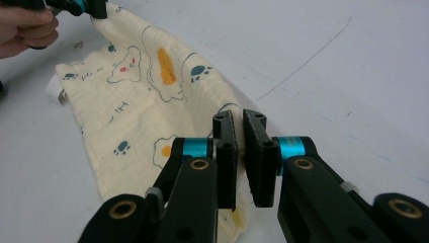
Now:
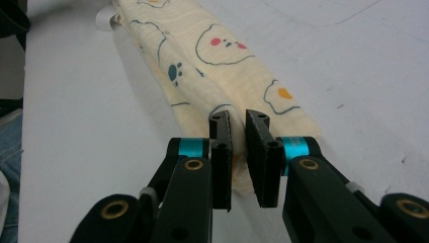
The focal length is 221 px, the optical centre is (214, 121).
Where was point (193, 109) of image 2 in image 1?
hidden
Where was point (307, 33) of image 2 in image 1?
hidden
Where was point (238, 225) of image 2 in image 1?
out of view
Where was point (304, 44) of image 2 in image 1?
hidden
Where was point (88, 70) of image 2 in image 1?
[37, 155]
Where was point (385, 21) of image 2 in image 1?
[299, 98]
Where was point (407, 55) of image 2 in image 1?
[314, 139]
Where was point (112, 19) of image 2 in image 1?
[61, 95]
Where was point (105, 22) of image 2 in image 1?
[56, 97]
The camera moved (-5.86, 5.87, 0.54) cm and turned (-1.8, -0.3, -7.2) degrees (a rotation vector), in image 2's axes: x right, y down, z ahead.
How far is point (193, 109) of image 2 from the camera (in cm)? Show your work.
Same point in image 1: hidden, so can't triangulate
Estimated depth ≈ 15.4 cm
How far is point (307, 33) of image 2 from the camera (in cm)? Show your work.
Same point in image 1: hidden, so can't triangulate
Estimated depth ≈ 17.4 cm
